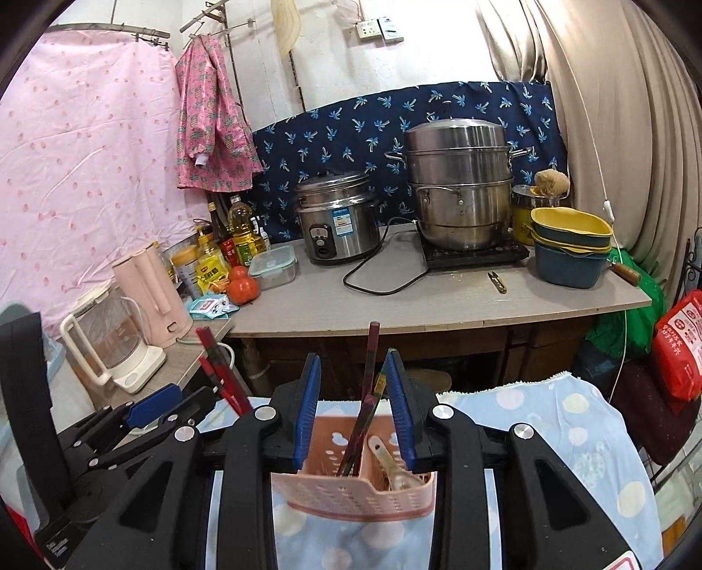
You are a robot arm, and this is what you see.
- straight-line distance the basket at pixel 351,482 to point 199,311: 65 centimeters
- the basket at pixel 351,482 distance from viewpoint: 18 centimeters
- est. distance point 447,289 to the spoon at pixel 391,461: 44 centimeters
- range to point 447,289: 60 centimeters
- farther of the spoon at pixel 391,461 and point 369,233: Point 369,233
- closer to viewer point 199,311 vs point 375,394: Point 375,394
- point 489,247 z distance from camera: 64 centimeters
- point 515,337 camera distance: 64 centimeters
